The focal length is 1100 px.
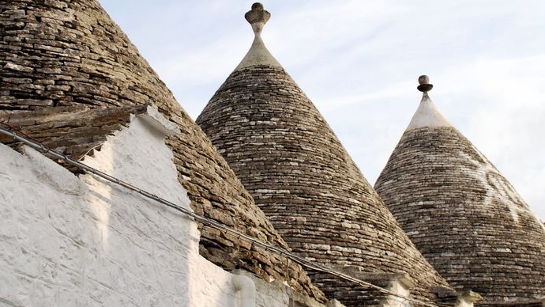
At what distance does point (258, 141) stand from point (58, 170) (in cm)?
778

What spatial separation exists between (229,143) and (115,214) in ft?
23.8

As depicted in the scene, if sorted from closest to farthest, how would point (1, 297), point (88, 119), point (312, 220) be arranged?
1. point (1, 297)
2. point (88, 119)
3. point (312, 220)

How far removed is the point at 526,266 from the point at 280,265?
8267mm

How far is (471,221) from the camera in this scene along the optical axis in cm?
1722

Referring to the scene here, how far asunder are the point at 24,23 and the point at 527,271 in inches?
380

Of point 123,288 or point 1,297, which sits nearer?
point 1,297

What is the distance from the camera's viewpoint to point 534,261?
55.4 ft

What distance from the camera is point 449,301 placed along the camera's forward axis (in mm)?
13811

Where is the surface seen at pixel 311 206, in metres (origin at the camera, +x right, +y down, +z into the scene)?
(0.47, 0.64, 13.25)

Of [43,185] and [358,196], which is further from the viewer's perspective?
[358,196]

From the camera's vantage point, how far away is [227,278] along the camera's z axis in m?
8.10

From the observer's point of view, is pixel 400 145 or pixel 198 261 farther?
pixel 400 145

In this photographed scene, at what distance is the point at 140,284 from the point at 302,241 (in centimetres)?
582

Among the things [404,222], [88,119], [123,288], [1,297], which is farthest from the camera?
[404,222]

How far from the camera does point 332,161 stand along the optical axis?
561 inches

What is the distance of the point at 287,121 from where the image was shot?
14.6m

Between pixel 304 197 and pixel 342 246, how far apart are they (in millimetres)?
874

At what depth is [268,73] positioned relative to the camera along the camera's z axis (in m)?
15.5

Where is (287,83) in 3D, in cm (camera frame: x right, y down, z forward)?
(21, -98, 1541)

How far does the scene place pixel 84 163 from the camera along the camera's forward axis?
6909 mm

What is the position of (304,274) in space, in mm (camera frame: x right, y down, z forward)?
(293, 1104, 10092)

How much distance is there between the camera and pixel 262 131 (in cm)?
1431
